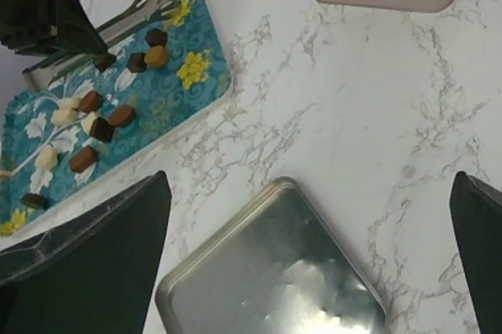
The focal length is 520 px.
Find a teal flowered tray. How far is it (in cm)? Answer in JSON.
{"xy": [171, 94], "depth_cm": 67.0}
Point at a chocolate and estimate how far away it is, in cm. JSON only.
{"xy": [123, 115], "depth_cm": 66.6}
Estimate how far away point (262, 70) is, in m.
0.624
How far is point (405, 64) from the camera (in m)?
0.537
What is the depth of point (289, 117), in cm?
57.0
